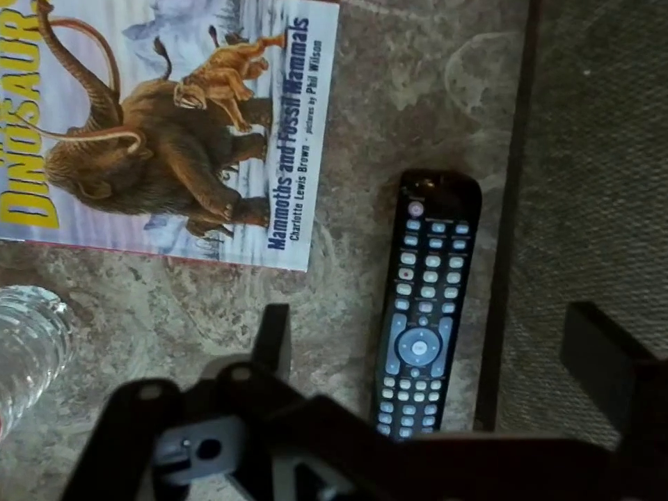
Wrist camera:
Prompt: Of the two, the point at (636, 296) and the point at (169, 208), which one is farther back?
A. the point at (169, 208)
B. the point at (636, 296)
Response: A. the point at (169, 208)

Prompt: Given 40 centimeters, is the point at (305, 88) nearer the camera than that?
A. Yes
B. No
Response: A. Yes

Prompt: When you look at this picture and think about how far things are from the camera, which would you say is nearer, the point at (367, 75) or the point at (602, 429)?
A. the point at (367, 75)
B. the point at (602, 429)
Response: B. the point at (602, 429)

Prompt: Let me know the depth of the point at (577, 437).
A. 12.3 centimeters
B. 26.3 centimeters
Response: B. 26.3 centimeters

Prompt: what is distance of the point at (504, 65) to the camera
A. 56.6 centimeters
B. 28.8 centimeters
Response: B. 28.8 centimeters

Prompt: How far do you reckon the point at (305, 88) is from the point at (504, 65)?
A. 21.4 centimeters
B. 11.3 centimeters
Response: B. 11.3 centimeters

